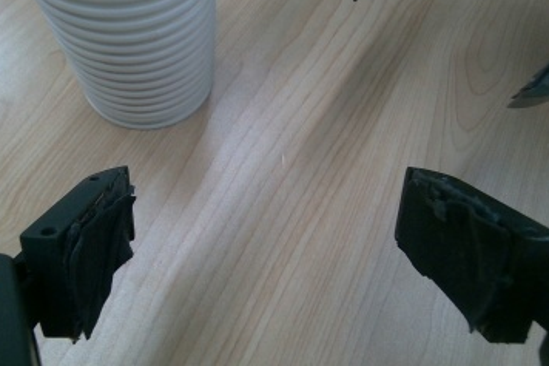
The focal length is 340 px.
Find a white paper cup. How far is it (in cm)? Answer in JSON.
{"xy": [136, 39], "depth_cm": 12.3}
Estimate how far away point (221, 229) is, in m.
0.16
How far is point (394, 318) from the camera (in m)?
0.14
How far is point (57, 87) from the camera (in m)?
0.18
